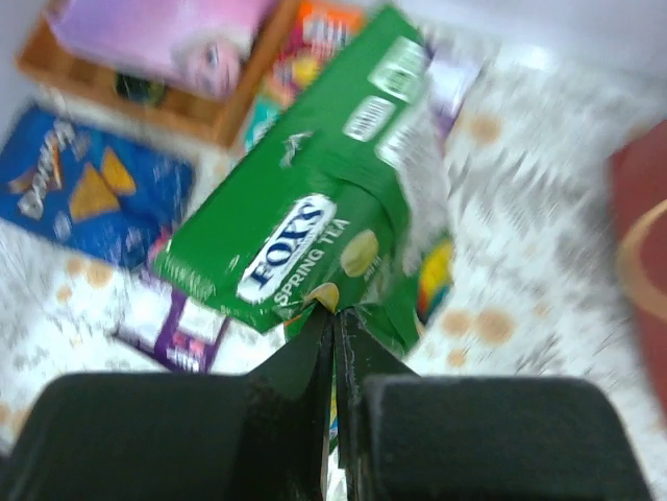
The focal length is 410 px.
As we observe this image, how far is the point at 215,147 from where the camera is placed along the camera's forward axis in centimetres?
54.8

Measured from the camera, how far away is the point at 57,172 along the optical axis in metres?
0.541

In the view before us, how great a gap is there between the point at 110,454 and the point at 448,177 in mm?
499

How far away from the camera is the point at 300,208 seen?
13.1cm

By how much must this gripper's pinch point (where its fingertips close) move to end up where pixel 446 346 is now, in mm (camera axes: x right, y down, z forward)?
(122, 82, 302)

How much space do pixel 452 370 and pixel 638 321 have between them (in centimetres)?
19.7

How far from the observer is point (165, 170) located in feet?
1.712

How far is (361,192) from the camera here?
0.447 ft

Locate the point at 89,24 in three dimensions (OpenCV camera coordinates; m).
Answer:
(-0.325, -0.302, 0.527)

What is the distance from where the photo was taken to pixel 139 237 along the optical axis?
0.505 m

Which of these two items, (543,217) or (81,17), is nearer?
(543,217)

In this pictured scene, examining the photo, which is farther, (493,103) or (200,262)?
(493,103)

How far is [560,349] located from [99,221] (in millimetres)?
565

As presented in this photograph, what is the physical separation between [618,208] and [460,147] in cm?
18.3

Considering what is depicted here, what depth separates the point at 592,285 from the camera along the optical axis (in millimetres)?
442

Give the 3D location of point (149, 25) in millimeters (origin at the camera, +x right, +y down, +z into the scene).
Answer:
(-234, -286, 503)

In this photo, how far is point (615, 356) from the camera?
42.4cm

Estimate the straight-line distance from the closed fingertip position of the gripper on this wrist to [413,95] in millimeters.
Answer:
84

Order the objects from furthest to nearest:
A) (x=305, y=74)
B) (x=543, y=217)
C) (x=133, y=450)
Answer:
1. (x=305, y=74)
2. (x=543, y=217)
3. (x=133, y=450)

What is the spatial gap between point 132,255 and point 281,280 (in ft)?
1.469

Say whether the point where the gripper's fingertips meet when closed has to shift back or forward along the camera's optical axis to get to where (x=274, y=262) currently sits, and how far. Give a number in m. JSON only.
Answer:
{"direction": "back", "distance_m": 0.025}

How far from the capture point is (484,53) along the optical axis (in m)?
0.523

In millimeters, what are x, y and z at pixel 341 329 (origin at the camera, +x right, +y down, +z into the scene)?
(1, 20, 110)

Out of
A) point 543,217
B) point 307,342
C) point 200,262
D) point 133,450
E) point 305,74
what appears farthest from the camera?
point 305,74

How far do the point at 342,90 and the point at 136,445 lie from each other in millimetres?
142

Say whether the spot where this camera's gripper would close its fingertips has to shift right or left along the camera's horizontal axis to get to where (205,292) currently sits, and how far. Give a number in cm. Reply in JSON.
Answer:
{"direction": "left", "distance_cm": 3.8}

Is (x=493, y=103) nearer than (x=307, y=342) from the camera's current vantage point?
No
